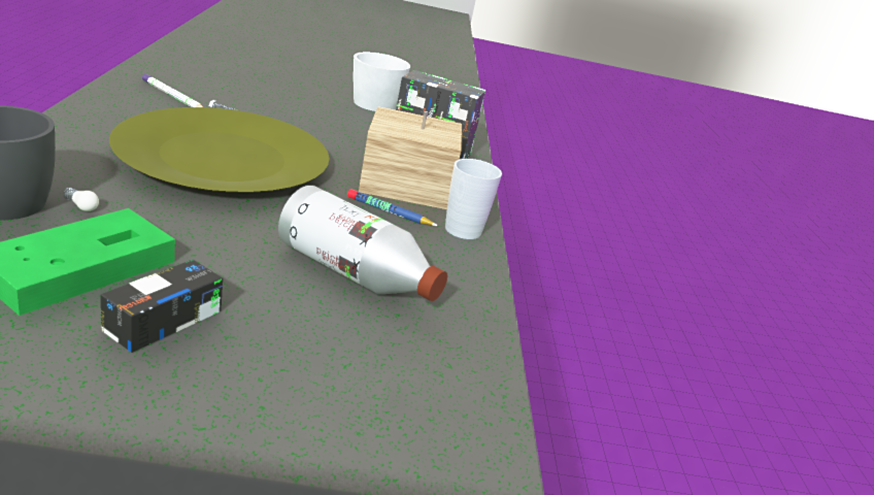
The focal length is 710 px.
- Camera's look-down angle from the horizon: 28°
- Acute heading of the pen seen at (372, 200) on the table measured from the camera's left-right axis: 23°
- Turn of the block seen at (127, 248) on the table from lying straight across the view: 54°
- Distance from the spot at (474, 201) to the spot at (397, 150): 12.0 cm
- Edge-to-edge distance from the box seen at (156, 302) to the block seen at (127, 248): 4.9 cm
